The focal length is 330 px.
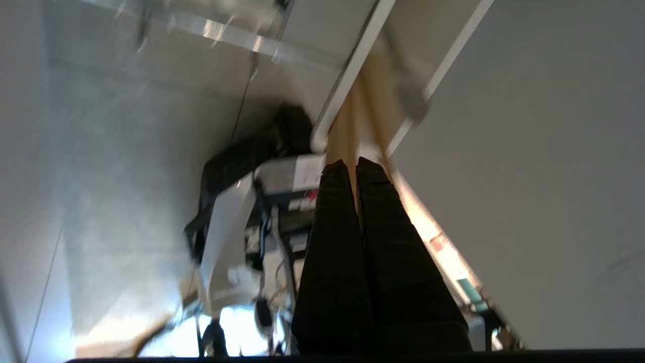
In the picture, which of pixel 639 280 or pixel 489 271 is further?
pixel 489 271

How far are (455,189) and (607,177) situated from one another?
0.092 m

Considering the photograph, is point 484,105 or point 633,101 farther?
point 484,105

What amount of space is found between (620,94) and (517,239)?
96 millimetres

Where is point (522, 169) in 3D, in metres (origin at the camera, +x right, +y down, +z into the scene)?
(0.129, -0.010, 0.207)

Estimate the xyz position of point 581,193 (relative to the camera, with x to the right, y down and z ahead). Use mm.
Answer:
(145, 5, 179)

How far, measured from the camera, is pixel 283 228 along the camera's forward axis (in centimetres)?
84.1

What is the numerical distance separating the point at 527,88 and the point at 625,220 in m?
0.092

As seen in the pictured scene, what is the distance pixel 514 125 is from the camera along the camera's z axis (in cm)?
21.1

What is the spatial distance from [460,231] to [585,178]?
0.086 metres

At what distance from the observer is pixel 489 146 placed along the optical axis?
8.93 inches

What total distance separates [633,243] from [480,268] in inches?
3.33

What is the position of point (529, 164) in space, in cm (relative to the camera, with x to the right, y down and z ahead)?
(13.1, -1.2, 20.4)

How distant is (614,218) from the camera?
0.166m

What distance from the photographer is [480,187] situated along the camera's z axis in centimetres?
23.0

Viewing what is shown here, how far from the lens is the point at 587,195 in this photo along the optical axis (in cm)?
17.7

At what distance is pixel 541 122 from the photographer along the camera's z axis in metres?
0.198

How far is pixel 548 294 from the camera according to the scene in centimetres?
19.3

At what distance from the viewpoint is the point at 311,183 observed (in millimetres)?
767

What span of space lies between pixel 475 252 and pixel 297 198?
0.581 metres
